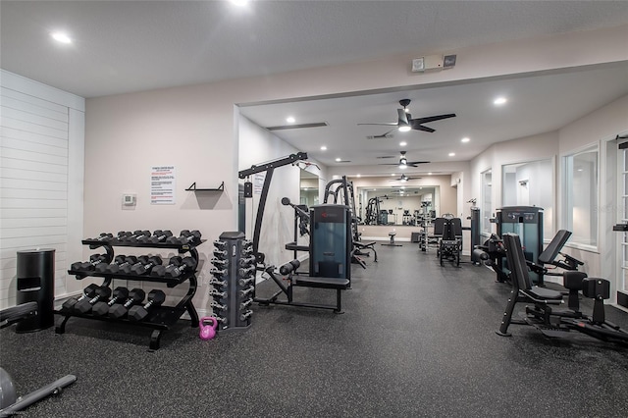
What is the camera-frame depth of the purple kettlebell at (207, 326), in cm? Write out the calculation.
Edges: (208, 316), (208, 340)
Actual size across the view ≈ 23.2 cm
Apparent size = 340 - 316 = 24 px
Focal length ≈ 280 px
Distance from the camera = focal length · actual size / apparent size = 280 · 23.2 / 24 = 270.7 cm
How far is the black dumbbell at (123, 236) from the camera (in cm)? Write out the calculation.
Edges: (115, 236), (132, 235)
Actual size across the view ≈ 18.5 cm
Apparent size = √((132 - 115)² + (236 - 235)²) = 17 px
Distance from the camera = focal length · actual size / apparent size = 280 · 18.5 / 17 = 304.7 cm
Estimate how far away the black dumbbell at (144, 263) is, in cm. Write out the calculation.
Edges: (132, 265), (161, 264)
Actual size across the view ≈ 30.3 cm
Apparent size = √((161 - 132)² + (265 - 264)²) = 29 px
Distance from the camera = focal length · actual size / apparent size = 280 · 30.3 / 29 = 292.6 cm
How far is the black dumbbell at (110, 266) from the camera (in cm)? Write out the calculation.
Edges: (95, 270), (125, 257)
Actual size across the view ≈ 32.9 cm
Apparent size = √((125 - 95)² + (270 - 257)²) = 33 px
Distance from the camera = focal length · actual size / apparent size = 280 · 32.9 / 33 = 279.2 cm
